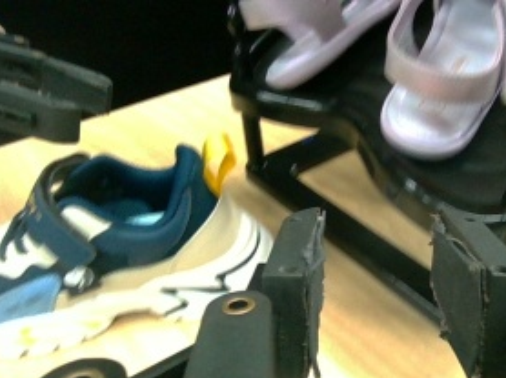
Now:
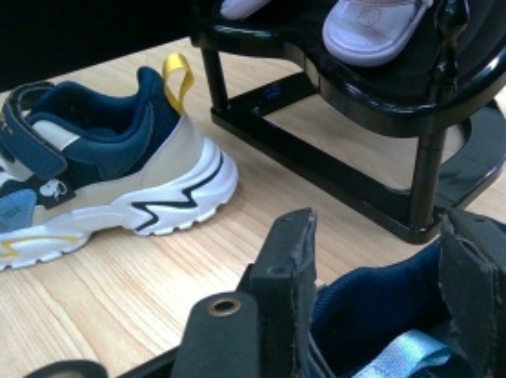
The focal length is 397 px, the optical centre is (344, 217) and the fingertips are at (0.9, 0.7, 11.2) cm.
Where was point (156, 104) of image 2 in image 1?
[194, 190]
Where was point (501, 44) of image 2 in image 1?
out of view
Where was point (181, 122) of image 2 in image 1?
[218, 205]
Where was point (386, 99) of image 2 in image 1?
[453, 202]
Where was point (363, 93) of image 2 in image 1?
[424, 192]
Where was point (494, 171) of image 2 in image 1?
out of view
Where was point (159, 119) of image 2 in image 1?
[196, 204]
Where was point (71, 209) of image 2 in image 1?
[97, 294]
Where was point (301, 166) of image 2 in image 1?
[341, 239]
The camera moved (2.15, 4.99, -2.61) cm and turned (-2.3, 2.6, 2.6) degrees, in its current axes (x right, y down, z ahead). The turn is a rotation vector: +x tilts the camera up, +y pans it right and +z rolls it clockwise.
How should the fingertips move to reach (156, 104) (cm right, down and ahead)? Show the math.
In image 1: (194, 190)
Lens distortion: small
Without the rotation = (194, 190) rotated by (2.3, -2.6, -2.6) degrees = (171, 181)
Parallax in y = 181 − 104 = 77 px
Pixels from centre = 181 − 217 = -36 px
Depth = (focal length × move down − pixels from centre × move ahead) / parallax = (397 × 4.99 − (-36) × (-2.61)) / 77 = (1981.03 − 93.96) / 77 = 1887.07 / 77 = 24.5 cm
Right of the camera = (x − centre x) × depth / focal length = (156 − 344) × 24.5 / 397 = -11.6 cm
Down from the camera = (y − centre y) × depth / focal length = (104 − 217) × 24.5 / 397 = -7.0 cm
From the fingertips = (right, down, depth) − fingertips = (-11.6, -7.0, 24.5) − (0.9, 0.7, 11.2) = (-12.5, -7.7, 13.3) cm
Between the fingers? no
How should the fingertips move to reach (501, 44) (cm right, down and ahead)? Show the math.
In image 1: out of view, so can't triangulate
Depth by eye ≈ 22.2 cm
Right of the camera = (x − centre x) × depth / focal length = (501 − 344) × 22.2 / 397 = 8.8 cm
Down from the camera = (y − centre y) × depth / focal length = (44 − 217) × 22.2 / 397 = -9.7 cm
From the fingertips = (right, down, depth) − fingertips = (8.8, -9.7, 22.2) − (0.9, 0.7, 11.2) = (7.9, -10.4, 11.0) cm
Between the fingers? no
